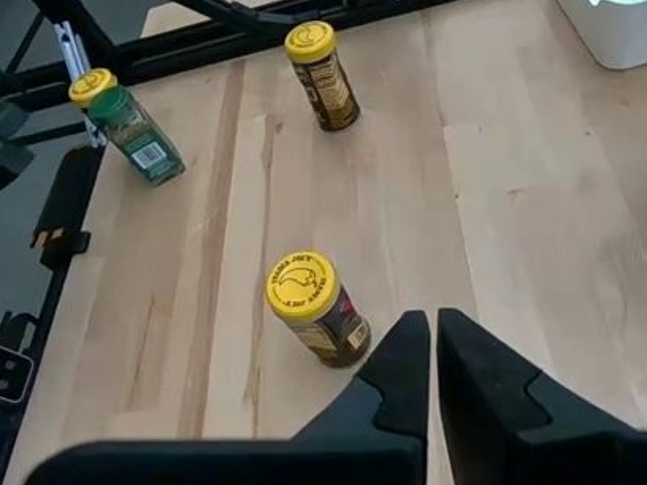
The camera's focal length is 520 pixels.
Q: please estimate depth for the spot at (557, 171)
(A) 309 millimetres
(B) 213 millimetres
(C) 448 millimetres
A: (C)
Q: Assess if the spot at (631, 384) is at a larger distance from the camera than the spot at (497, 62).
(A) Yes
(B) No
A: (B)
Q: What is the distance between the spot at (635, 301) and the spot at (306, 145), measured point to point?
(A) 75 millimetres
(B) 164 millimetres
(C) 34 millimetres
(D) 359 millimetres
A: (D)
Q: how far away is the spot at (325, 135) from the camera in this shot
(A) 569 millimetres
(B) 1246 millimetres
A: (A)
